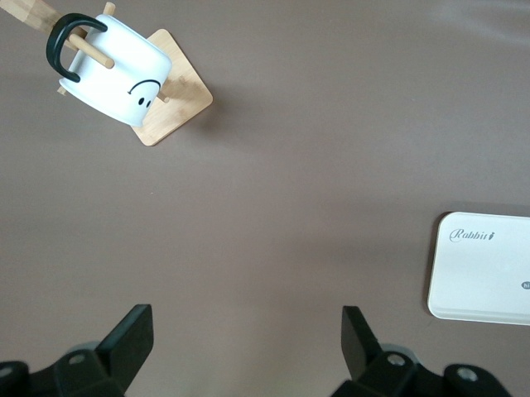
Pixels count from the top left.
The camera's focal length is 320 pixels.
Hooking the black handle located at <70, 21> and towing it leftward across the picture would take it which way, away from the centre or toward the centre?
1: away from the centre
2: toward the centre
1
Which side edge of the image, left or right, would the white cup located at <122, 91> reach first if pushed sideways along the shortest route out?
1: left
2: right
1
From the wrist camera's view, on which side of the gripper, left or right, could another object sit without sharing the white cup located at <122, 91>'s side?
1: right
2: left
1
